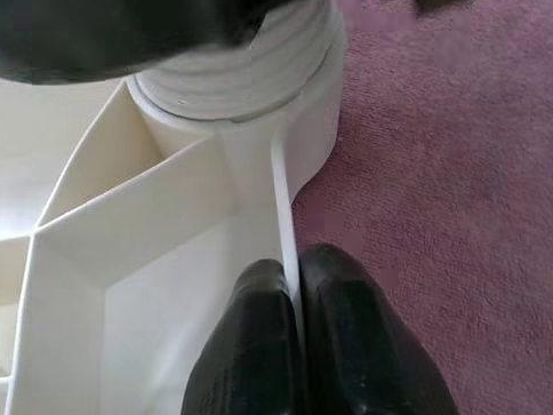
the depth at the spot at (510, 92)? 0.154 m
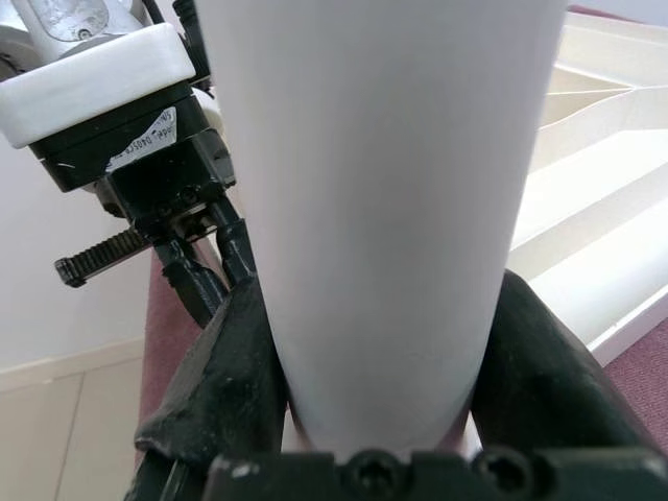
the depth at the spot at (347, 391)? 0.063 m
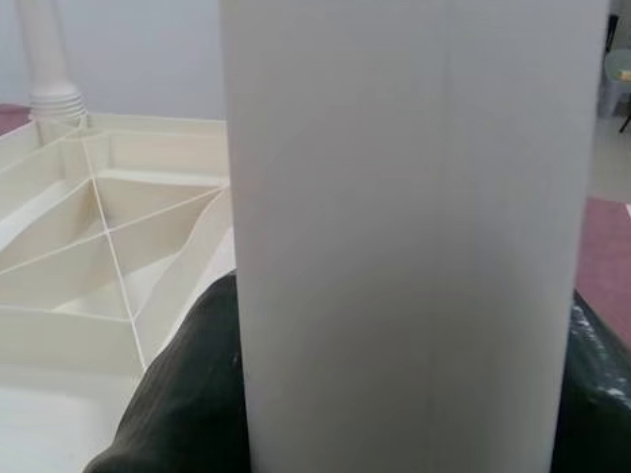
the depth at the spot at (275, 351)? 0.056 m
